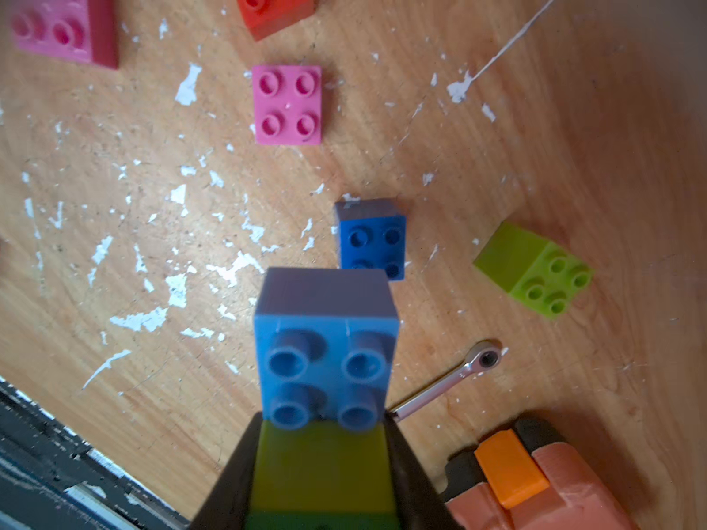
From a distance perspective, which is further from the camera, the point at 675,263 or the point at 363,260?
the point at 675,263

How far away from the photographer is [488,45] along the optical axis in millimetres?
156

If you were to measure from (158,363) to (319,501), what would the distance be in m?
0.19

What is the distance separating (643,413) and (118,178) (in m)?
0.41

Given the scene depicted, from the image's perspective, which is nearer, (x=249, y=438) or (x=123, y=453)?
(x=249, y=438)

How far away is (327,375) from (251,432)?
0.03m

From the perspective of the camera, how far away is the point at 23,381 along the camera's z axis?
0.614ft

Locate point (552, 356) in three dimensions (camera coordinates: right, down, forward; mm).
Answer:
(142, 62, 234)

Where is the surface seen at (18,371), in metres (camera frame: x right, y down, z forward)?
(-0.234, 0.069, 0.184)

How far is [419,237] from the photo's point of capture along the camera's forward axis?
0.615 ft

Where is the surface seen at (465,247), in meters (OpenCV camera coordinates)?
(0.069, -0.011, 0.194)

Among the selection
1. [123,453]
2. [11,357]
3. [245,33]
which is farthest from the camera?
[123,453]

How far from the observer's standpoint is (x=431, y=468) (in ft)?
0.86

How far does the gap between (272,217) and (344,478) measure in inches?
5.26

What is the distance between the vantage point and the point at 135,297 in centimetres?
17.7

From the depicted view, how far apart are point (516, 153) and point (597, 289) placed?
0.11 metres

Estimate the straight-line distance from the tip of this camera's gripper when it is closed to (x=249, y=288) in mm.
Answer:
112

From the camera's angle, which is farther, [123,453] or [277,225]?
[123,453]

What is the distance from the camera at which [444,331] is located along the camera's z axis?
0.21 meters

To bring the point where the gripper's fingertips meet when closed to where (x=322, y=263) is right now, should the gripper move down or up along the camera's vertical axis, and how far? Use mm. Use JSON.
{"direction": "up", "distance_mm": 50}

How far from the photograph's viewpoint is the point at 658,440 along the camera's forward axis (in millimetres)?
279

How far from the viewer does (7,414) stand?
197 millimetres

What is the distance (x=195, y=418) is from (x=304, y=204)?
0.577 feet

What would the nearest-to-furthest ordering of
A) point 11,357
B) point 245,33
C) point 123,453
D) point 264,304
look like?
point 264,304 < point 245,33 < point 11,357 < point 123,453

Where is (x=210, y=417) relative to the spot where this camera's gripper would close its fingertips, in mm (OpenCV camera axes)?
(-99, 59, 122)

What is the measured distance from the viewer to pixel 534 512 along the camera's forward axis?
21.1 centimetres

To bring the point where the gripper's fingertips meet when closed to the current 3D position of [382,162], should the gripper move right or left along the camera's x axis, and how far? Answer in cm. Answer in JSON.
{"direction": "right", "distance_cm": 2.5}
